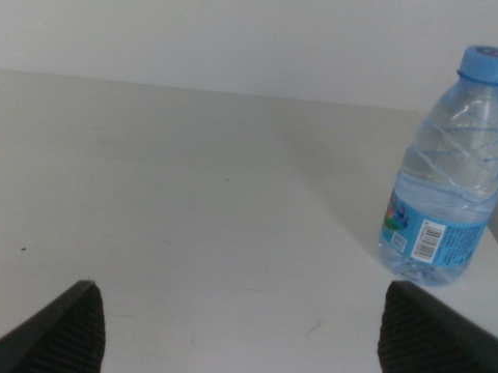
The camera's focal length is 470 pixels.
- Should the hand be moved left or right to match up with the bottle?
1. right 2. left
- 1
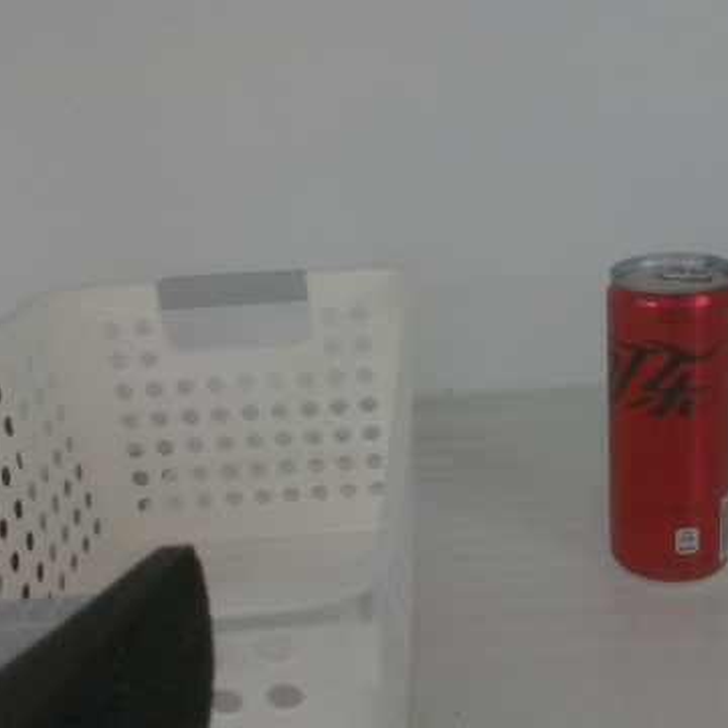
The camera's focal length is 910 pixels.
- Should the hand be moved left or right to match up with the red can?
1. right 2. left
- 1
